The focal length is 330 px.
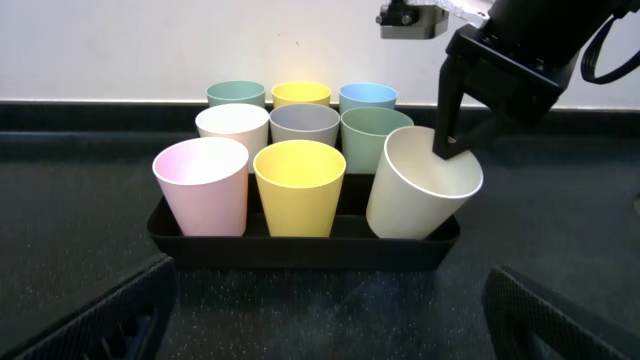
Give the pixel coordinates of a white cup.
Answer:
(232,124)

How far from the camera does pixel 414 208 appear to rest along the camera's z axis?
0.240 metres

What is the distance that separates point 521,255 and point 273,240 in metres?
0.233

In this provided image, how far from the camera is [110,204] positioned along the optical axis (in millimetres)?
350

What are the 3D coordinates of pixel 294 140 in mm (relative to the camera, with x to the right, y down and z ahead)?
(-16, -36, 290)

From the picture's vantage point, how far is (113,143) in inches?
18.05

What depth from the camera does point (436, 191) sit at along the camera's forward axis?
278 millimetres

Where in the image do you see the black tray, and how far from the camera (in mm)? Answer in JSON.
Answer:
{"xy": [301, 253], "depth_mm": 269}

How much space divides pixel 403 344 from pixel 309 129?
24.2 cm

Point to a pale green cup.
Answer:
[377, 132]

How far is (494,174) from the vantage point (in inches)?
16.47

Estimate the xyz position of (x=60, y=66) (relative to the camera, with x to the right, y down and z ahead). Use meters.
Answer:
(-0.344, -0.156, 0.438)

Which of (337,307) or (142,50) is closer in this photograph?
(337,307)

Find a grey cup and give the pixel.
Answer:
(305,124)

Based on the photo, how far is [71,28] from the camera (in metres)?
0.414

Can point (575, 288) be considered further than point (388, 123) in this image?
No

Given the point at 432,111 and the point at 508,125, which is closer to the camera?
the point at 508,125

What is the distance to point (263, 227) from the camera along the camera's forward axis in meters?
0.323

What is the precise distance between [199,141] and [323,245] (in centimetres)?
14.3

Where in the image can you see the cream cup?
(422, 188)

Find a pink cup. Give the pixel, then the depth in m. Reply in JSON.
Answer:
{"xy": [202, 187], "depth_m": 0.240}

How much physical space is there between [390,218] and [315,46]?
280 millimetres

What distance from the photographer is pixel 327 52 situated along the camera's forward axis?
440mm
